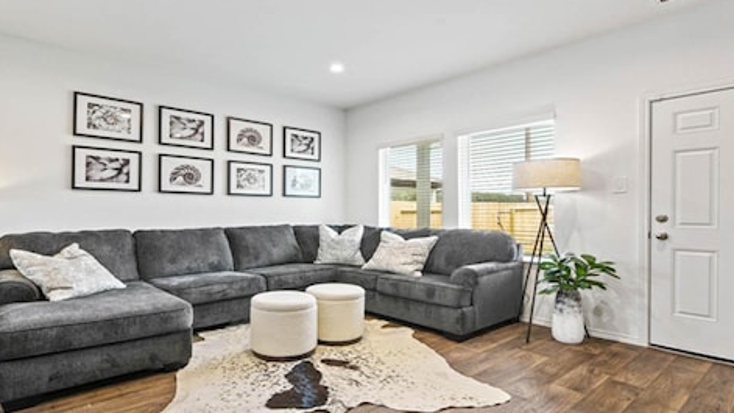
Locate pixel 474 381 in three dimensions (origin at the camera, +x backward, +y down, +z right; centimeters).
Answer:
(-255, 106, 63)

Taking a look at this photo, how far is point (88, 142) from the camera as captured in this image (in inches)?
138

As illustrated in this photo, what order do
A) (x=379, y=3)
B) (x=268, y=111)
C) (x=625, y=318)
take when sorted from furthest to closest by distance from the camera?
(x=268, y=111)
(x=625, y=318)
(x=379, y=3)

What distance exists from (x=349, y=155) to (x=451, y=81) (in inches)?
67.8

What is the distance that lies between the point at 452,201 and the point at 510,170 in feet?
2.22

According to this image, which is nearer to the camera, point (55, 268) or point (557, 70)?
point (55, 268)

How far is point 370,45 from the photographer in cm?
367

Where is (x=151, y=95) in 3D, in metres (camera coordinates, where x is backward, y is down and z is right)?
(-3.90, -1.09, -2.14)

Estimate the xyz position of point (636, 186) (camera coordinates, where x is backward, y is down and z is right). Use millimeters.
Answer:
(-3448, -148, 2038)

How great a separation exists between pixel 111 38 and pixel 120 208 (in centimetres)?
150

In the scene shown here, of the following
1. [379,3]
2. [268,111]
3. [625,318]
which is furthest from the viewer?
[268,111]

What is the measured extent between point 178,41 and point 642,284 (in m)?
4.20

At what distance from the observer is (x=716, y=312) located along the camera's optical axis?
3.13m

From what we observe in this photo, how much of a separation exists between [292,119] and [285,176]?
0.74m

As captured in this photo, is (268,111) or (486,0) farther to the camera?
(268,111)

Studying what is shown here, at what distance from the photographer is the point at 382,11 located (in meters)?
3.05

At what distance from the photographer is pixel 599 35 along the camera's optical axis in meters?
3.66

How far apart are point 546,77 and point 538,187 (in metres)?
1.16

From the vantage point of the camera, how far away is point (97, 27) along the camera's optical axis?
305cm

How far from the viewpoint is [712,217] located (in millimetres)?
3149

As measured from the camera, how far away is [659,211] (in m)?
3.35

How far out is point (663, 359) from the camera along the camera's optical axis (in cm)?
311

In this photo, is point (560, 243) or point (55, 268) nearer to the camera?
point (55, 268)
